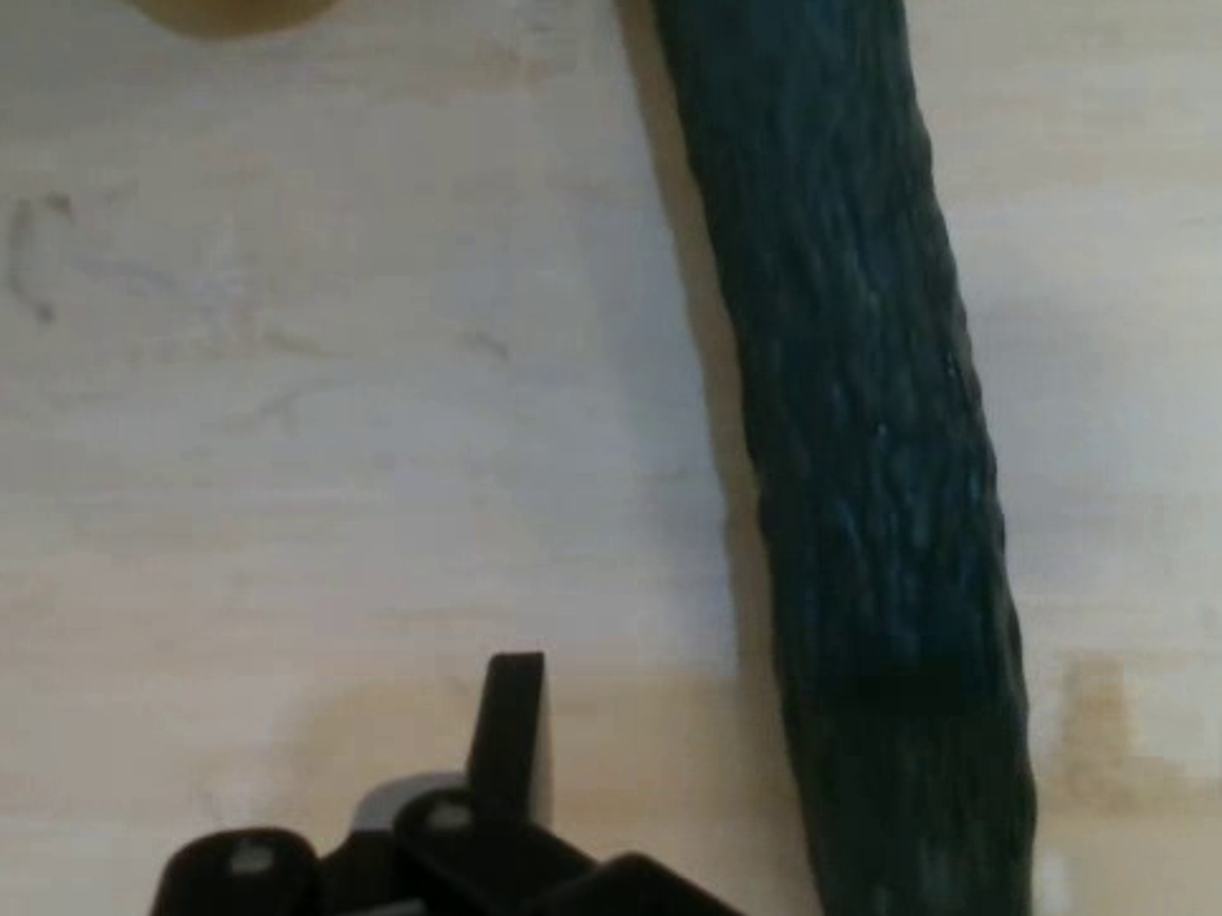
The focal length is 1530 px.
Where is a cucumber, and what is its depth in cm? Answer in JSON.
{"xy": [851, 383], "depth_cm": 20.5}
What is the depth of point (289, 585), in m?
0.235
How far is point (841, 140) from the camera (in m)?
0.208
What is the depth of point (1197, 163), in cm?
23.6
